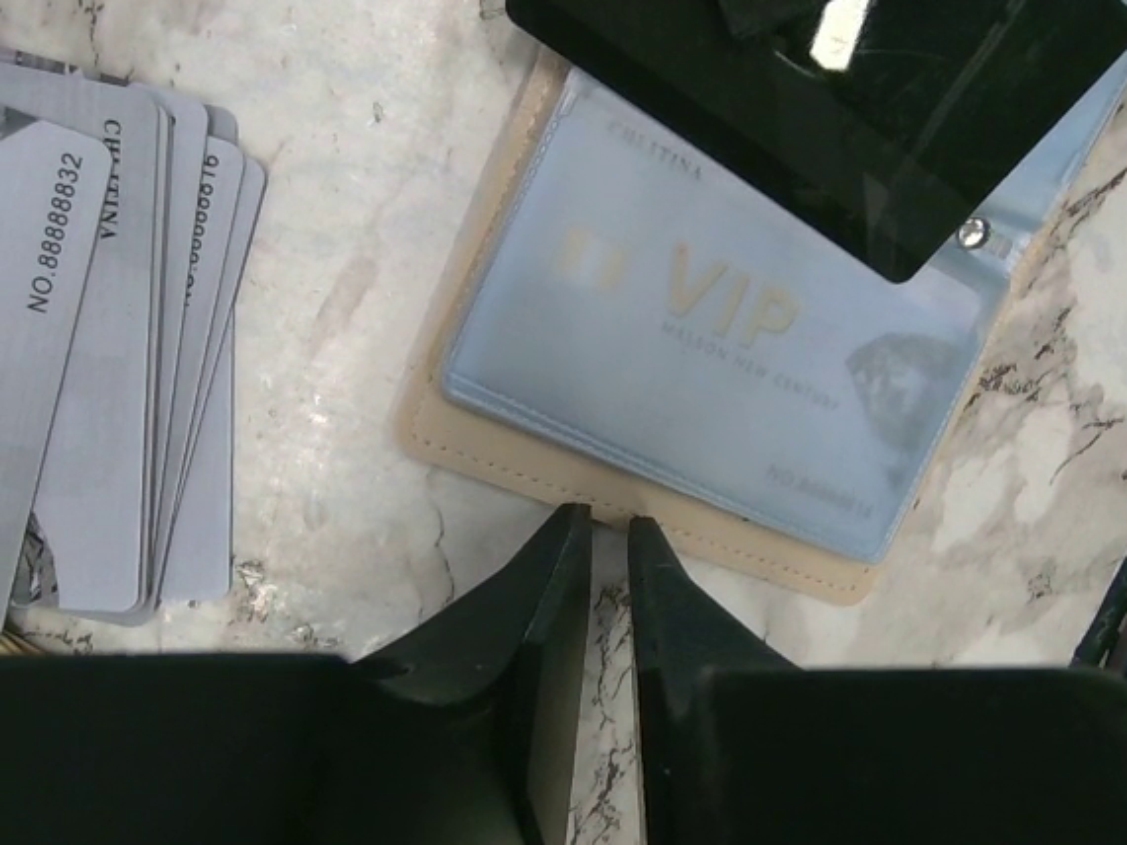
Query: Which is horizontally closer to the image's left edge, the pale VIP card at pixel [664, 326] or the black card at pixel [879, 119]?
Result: the pale VIP card
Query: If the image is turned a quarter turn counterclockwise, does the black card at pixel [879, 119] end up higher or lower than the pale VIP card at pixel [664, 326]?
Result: higher
